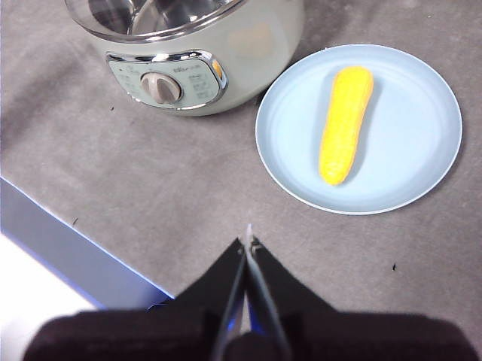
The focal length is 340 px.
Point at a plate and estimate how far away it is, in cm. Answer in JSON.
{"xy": [422, 113], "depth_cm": 35.8}
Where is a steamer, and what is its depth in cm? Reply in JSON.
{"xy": [248, 60], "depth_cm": 34.5}
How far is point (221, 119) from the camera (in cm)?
41.5
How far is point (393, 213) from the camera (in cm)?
32.7
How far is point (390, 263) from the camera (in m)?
0.309
